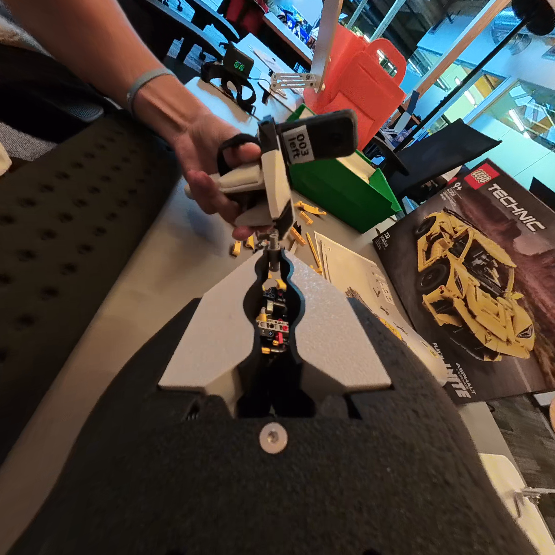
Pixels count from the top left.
> The point at (25, 56) and the green bin @ (345, 192): distance?
About 51.2 cm apart.
> Calculate the distance from the point at (462, 237) to the point at (59, 362).
roughly 58.4 cm
> Is the separation between the point at (361, 105) and the camera under 150 cm?
yes
> Let me know the depth of the green bin @ (345, 192).
It's 50.4 cm away.
